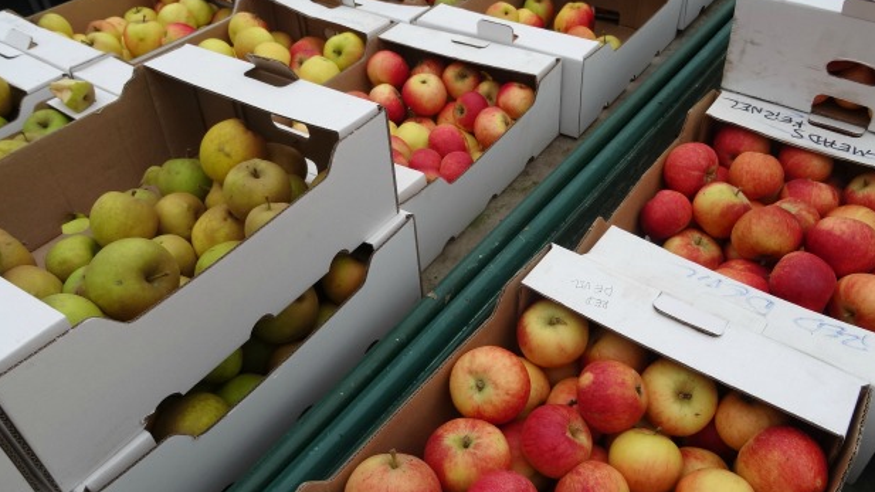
1. which one is more distant the open cardboard box at (x=498, y=159) or the green apple at (x=131, y=277)
The open cardboard box
2. So how far is the green apple at (x=131, y=277) from the open cardboard box at (x=498, y=159)?
0.483 meters
3. Give the depth of the surface at (x=341, y=228) relative to the camera.
0.849 meters
4. Guess how far the surface at (x=288, y=379) is from the lens.
0.836 meters
5. For the log: distance between the surface at (x=341, y=228) and the surface at (x=794, y=319)?
0.400 meters
6. what depth is the surface at (x=794, y=319) at
0.791 meters
7. Give me the direct distance from the surface at (x=348, y=301) to the surface at (x=288, y=379).
0.091 meters
8. How far off is the surface at (x=348, y=301) from whoever took this picture?
0.875 meters
